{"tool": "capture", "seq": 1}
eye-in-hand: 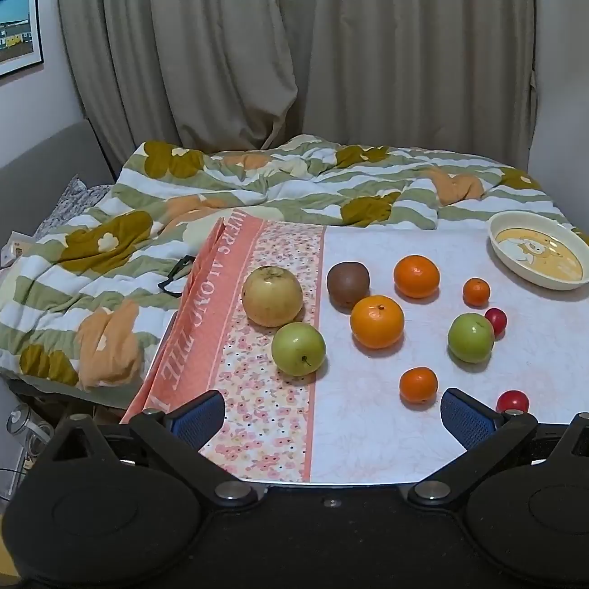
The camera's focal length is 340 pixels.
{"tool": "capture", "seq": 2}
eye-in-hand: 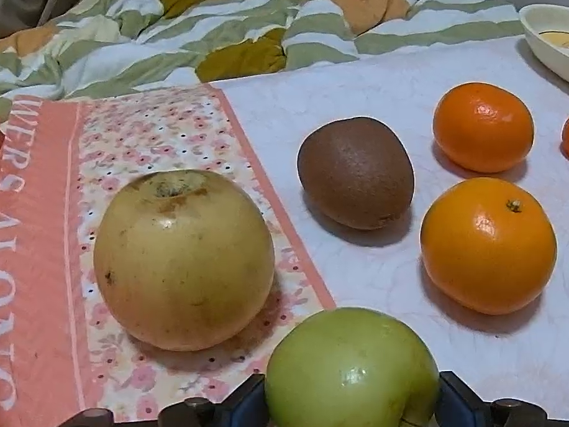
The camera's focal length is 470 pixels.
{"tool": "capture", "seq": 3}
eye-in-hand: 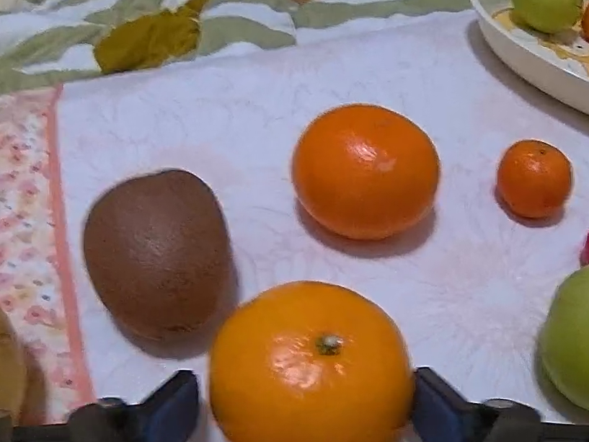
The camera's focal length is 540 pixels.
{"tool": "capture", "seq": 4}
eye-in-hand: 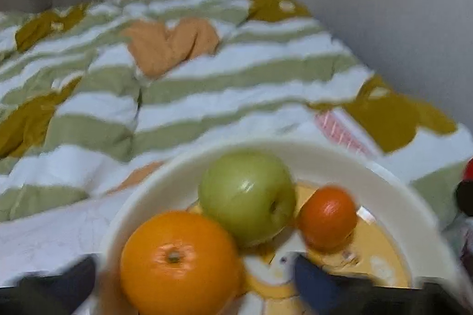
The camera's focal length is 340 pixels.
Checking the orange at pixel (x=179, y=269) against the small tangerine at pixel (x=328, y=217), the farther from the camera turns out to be the small tangerine.
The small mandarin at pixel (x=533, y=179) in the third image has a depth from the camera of 8 inches.
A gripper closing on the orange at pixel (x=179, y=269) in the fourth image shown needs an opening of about 2 inches.
